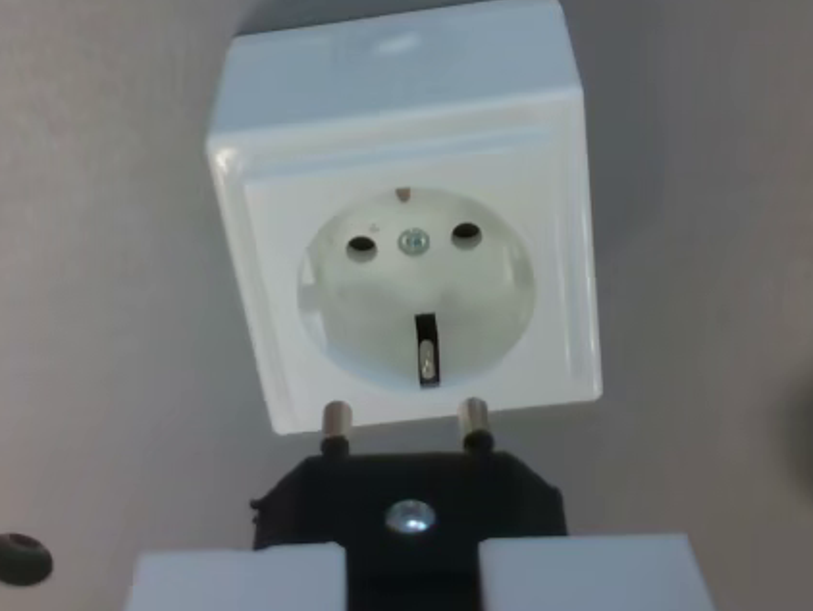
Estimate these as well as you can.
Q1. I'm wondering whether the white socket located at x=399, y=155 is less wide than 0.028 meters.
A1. no

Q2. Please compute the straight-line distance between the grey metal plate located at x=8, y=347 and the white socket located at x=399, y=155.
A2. roughly 122 millimeters

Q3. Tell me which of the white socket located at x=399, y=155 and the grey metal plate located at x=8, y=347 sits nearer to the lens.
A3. The white socket, I think.

